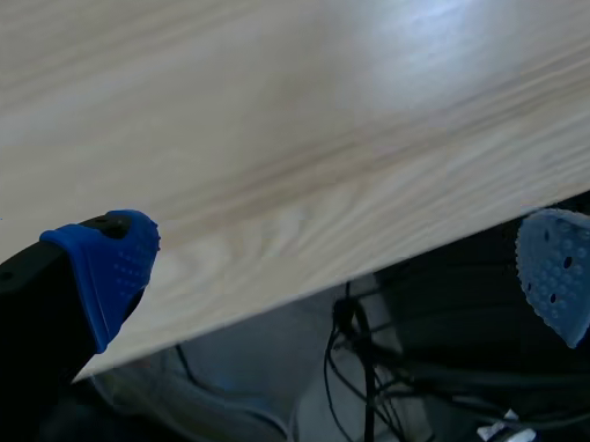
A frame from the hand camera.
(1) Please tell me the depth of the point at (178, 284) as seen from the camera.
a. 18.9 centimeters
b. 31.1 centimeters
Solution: a
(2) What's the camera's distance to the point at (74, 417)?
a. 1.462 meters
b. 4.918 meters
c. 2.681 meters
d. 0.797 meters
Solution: d
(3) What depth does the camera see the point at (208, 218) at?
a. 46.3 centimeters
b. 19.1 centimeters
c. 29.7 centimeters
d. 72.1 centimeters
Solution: b
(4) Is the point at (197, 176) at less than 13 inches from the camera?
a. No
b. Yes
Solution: b
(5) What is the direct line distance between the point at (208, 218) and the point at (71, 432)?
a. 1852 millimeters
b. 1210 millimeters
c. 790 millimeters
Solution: c
